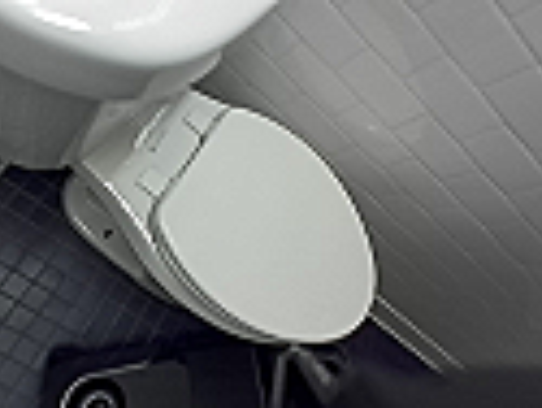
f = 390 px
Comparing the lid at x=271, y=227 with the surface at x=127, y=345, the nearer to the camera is the lid at x=271, y=227.
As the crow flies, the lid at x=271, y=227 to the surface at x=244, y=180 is 9 centimetres.
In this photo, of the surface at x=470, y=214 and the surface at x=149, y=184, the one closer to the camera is the surface at x=149, y=184.
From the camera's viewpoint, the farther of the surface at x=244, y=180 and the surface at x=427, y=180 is the surface at x=427, y=180.
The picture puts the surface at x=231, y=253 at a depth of 61 centimetres.
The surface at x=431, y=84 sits 62 centimetres from the camera.
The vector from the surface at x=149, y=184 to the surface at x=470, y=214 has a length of 61 centimetres.
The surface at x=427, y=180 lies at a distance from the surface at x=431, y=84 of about 21 centimetres.
